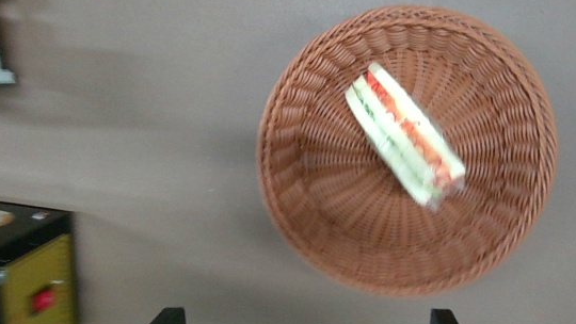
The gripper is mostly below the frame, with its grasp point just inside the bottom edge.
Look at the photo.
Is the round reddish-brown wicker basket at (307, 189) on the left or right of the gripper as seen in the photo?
left
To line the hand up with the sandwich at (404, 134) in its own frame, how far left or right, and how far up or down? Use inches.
right 2.7 in, then up 2.4 in
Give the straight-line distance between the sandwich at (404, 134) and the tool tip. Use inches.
8.9 in
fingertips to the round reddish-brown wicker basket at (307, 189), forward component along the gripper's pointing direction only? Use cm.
30.5 cm
